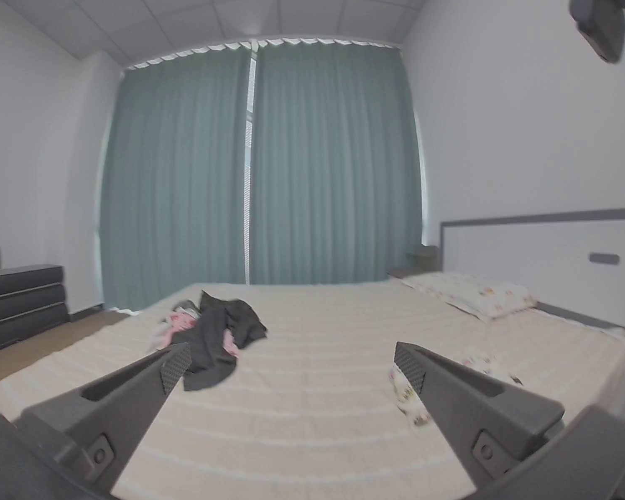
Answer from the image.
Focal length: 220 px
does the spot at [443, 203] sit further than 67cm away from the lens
Yes.
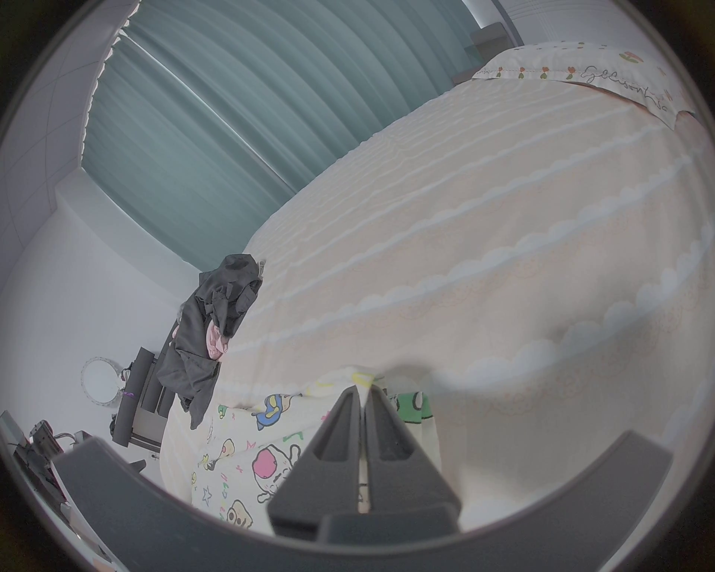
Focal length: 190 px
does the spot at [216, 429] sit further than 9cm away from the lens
Yes.
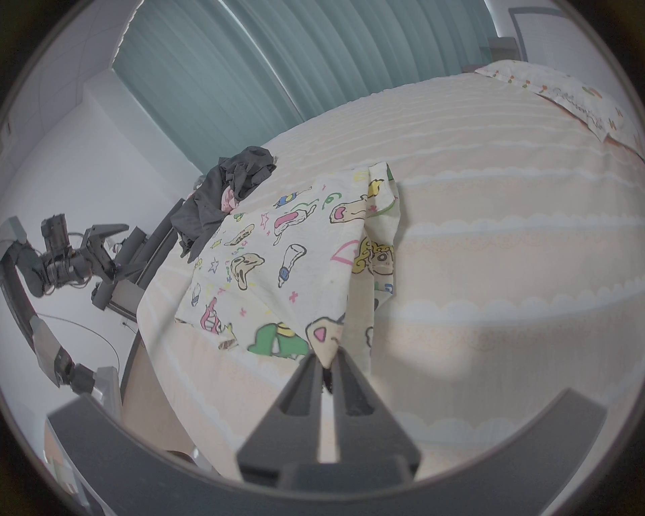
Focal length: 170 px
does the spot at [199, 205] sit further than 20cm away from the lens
Yes.
